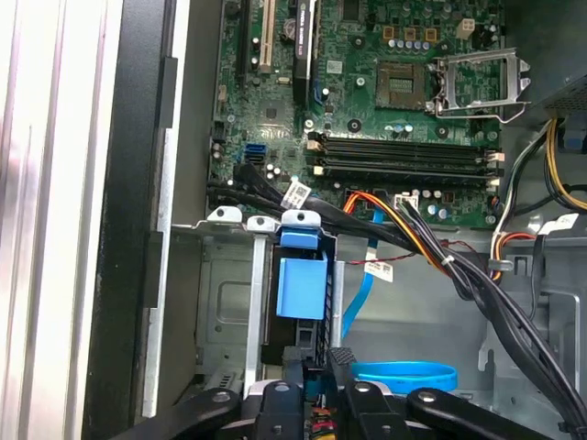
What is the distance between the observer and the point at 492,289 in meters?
0.229

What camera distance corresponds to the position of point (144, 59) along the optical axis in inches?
5.97

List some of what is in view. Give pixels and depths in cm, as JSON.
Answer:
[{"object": "motherboard", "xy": [395, 110], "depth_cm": 31.1}]

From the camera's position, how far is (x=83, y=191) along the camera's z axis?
1.072ft

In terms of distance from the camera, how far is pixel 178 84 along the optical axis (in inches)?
6.21

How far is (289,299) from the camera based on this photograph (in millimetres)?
161

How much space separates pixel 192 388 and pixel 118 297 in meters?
0.174

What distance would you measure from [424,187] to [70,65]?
1.111 ft

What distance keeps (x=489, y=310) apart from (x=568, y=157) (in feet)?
0.631

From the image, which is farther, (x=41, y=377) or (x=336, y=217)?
(x=41, y=377)

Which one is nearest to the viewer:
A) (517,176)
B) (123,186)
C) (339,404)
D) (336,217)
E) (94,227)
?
(339,404)

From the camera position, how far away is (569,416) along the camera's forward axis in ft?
0.605

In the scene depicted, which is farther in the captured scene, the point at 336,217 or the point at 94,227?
the point at 94,227

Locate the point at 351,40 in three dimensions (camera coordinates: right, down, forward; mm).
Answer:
(53, -160, 315)

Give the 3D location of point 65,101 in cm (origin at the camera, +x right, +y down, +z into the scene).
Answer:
(-20.8, -11.4, 33.3)

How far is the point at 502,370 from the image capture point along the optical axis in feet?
0.836

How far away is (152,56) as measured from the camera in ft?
0.498

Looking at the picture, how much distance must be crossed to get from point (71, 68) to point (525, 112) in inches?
15.70
